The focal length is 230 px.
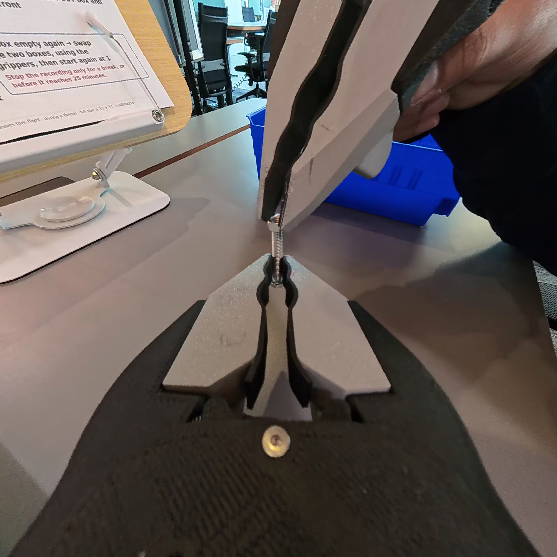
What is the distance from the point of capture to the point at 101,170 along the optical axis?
1.146 feet

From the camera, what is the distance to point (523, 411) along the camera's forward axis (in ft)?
0.587

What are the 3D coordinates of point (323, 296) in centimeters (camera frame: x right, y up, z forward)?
(1.9, -0.7, 9.8)

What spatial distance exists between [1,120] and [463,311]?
43.8 cm

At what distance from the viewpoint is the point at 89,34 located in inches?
8.78

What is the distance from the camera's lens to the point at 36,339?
20.5 cm

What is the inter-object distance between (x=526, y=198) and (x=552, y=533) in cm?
22.8

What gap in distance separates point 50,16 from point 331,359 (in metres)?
0.356

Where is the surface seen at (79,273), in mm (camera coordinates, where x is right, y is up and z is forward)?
(-218, 5, 257)

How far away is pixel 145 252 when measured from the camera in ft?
0.929

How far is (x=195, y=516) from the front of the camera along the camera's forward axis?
4.0 centimetres

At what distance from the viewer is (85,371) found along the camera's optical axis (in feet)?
0.617

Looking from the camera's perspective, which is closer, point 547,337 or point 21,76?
point 21,76

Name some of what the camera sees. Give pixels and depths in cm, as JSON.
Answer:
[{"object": "blue bin", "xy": [388, 186], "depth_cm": 30.8}]

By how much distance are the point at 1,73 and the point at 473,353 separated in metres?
0.454

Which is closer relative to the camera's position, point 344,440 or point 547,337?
point 344,440

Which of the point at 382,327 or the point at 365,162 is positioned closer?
the point at 382,327

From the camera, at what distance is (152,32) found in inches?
10.46
